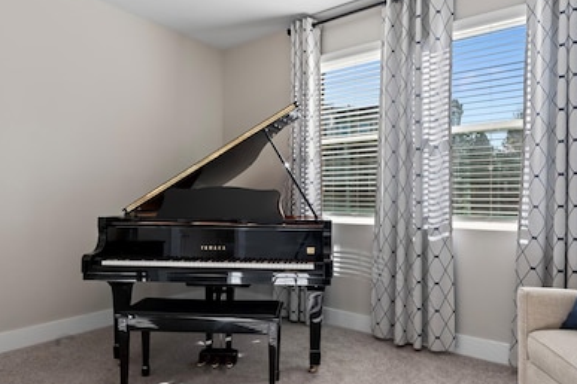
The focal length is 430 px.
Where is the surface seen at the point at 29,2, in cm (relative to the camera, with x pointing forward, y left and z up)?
(302, 179, 131)

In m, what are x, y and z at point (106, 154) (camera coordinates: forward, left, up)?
(3.47, 1.46, 0.30)

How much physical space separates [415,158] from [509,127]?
0.63m

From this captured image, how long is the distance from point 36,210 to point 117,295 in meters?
1.08

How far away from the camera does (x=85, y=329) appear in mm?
3300

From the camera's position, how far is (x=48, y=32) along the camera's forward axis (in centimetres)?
312

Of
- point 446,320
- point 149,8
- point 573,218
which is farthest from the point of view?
point 149,8

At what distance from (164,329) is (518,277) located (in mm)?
2084

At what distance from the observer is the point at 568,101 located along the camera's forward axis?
243 cm

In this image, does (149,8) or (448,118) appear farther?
(149,8)

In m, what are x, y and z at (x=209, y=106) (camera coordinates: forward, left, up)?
(4.32, 0.79, 0.86)

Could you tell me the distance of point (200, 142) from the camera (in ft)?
13.9

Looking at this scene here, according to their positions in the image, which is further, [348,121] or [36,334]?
[348,121]

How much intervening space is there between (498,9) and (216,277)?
2477 millimetres

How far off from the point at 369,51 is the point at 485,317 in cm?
221

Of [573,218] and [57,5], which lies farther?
[57,5]

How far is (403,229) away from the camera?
306 cm

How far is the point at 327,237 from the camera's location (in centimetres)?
243

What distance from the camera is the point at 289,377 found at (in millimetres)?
2466

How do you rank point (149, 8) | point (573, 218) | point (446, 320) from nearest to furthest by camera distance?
1. point (573, 218)
2. point (446, 320)
3. point (149, 8)

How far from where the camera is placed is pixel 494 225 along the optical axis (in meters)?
2.83

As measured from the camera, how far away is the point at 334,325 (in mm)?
3540

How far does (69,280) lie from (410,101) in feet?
9.34
